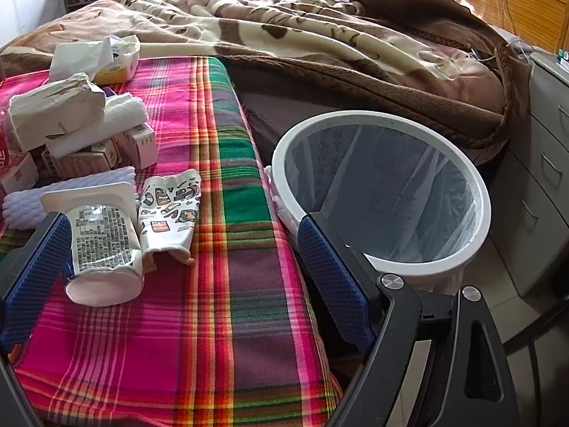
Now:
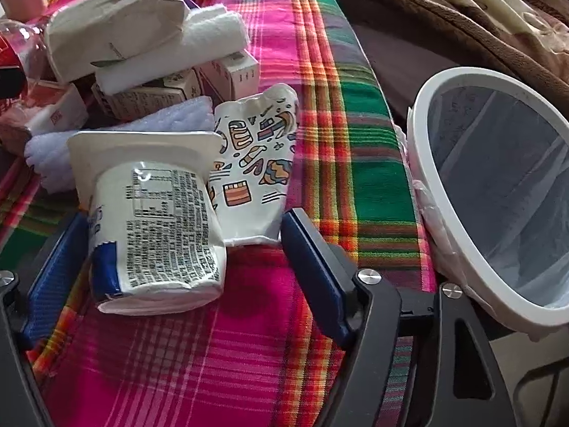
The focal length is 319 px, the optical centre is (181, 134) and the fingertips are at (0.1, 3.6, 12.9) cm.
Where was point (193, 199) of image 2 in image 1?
[116, 223]
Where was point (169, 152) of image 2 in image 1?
[102, 197]
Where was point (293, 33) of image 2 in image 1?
[187, 108]
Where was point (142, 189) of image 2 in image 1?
[84, 219]
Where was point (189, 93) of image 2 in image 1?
[108, 155]
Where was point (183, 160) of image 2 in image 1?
[110, 202]
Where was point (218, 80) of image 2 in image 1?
[128, 145]
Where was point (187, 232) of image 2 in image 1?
[114, 242]
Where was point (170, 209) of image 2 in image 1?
[102, 229]
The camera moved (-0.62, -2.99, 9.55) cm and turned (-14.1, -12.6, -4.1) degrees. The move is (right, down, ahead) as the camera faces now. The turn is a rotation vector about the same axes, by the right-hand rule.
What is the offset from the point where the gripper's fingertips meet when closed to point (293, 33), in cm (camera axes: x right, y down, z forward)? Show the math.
Match in image 1: (187, 108)
Lens distortion: too large to triangulate
Estimated depth ≈ 27.3 cm
Right of the camera ≈ 10.4 cm
Down from the camera ≈ -9.4 cm
From the fingertips = (right, down, depth) − fingertips = (10.4, -9.4, 27.3) − (0.1, 3.6, 12.9) = (10.3, -13.0, 14.4) cm
Between the fingers? no
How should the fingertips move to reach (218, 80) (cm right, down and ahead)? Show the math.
Match in image 1: (128, 145)
Lens distortion: too large to triangulate
Estimated depth ≈ 20.4 cm
Right of the camera = (x − centre x) × depth / focal length = (218 − 181) × 20.4 / 319 = 2.4 cm
Down from the camera = (y − centre y) × depth / focal length = (80 − 134) × 20.4 / 319 = -3.5 cm
From the fingertips = (right, down, depth) − fingertips = (2.4, -3.5, 20.4) − (0.1, 3.6, 12.9) = (2.3, -7.1, 7.5) cm
Between the fingers? no
